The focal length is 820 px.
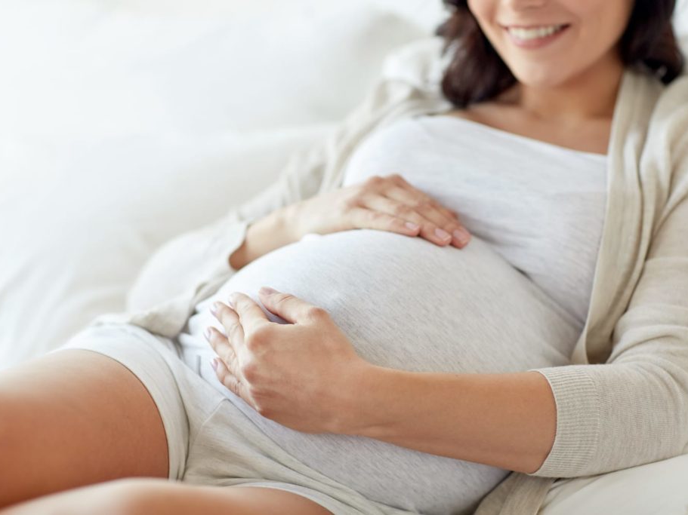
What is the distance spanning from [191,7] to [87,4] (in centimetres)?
34

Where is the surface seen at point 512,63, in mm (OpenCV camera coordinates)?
(262, -301, 1277)

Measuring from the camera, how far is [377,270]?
3.37ft

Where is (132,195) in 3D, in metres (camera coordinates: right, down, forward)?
(-0.40, -0.12, 1.55)

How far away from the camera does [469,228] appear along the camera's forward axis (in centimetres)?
121

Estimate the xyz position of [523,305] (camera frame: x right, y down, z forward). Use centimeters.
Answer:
(23, 6, 107)

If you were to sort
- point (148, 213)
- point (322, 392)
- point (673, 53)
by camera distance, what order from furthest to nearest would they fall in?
point (148, 213), point (673, 53), point (322, 392)

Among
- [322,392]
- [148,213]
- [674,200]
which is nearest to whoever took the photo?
[322,392]

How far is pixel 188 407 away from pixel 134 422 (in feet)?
0.27

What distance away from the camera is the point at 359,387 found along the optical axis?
0.87 meters

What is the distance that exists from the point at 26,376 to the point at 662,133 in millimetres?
893

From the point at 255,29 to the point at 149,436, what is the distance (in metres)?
1.30

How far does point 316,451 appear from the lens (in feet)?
3.03

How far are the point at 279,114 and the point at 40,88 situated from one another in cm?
64

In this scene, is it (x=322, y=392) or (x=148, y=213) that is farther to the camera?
(x=148, y=213)

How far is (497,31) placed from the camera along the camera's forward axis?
4.18 feet

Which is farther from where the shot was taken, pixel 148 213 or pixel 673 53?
pixel 148 213

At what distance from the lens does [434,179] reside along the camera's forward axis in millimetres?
1233

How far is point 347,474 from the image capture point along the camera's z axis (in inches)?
36.3

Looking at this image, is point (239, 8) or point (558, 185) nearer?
point (558, 185)

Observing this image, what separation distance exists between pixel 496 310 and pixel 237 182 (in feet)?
2.38

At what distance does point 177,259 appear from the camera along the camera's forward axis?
1.35m

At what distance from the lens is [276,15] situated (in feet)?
6.67
